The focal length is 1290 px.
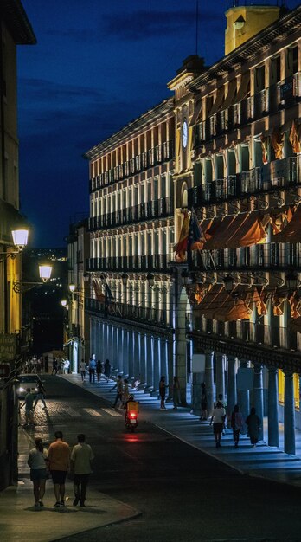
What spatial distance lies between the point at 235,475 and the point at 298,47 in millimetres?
15615

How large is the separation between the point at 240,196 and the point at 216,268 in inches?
194

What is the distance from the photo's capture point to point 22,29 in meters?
33.3

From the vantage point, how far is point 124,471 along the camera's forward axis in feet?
116

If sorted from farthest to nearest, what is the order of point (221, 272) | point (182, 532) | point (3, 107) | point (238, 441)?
point (221, 272)
point (238, 441)
point (3, 107)
point (182, 532)

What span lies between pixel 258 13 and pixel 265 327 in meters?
16.5

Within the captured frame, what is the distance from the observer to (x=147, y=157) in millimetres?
75875

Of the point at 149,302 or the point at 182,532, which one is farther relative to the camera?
the point at 149,302

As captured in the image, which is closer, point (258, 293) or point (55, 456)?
point (55, 456)

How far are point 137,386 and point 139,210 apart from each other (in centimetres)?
1135

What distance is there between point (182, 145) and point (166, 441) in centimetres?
2390

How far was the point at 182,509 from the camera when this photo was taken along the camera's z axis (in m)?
25.4

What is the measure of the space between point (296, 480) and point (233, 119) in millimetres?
21419

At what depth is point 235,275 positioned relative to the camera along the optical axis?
51.5 meters

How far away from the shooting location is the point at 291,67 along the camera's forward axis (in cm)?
4394

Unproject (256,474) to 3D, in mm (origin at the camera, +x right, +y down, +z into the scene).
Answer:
(2882, 5541, 35156)

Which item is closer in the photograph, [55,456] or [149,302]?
[55,456]

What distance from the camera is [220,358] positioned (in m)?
53.0

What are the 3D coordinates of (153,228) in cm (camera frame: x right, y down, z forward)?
(17, -246, 7425)

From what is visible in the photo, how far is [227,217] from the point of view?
5234 centimetres

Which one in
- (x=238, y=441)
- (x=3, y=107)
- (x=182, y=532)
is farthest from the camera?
(x=238, y=441)

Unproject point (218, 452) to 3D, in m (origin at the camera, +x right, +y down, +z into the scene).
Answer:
(2.16, 5.75, 41.03)

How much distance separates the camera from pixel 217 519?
2334cm
